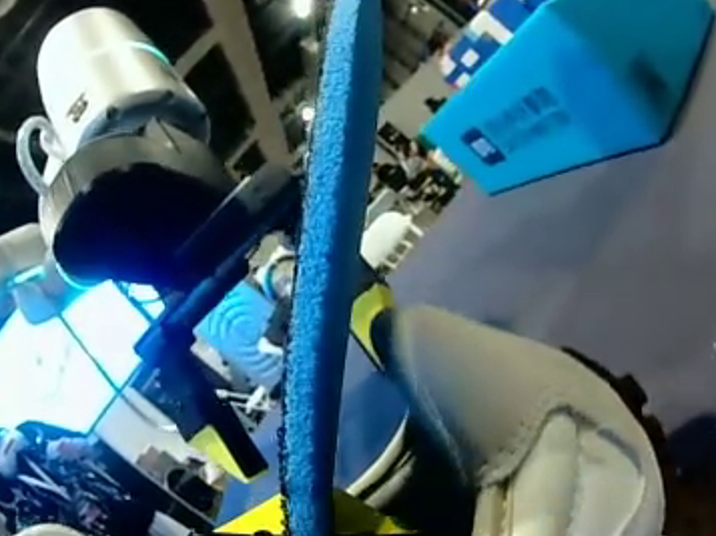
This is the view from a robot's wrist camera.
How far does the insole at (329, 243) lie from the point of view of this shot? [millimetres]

75 millimetres from the camera.

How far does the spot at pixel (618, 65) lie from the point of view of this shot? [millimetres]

The camera is 265 millimetres from the spot at pixel (618, 65).

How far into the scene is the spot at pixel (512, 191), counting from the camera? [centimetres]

Close to 53.6 centimetres.

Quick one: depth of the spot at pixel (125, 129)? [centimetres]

Close to 20.9 centimetres.

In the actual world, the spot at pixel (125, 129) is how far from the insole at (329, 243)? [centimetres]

About 20.1 centimetres.

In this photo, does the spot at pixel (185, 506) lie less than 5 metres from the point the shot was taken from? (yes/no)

Yes

